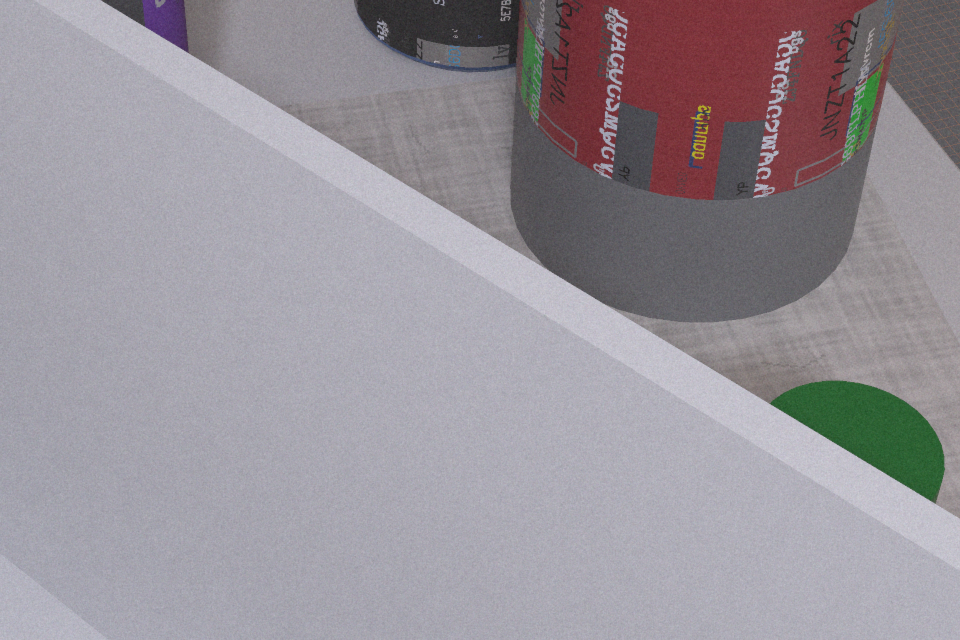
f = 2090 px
From where this photo was taken, how far away is the spot at pixel (25,595)? Somewhere near 43.7 centimetres.
Check whether the distance from the camera to the spot at pixel (901,617) is below 40 centimetres. True or false? True
For this photo, is the spot at pixel (936,130) or the spot at pixel (661,571) closer to the camera? I'd say the spot at pixel (661,571).
How far away from the viewer does the spot at pixel (105,548) sit? Estimated at 40.4 centimetres.
Depth to the spot at pixel (337,153), please. I'd say 28.5 centimetres.
How far away does the spot at pixel (903,38) sit from the point where this was shot? Somewhere near 175.8 centimetres.
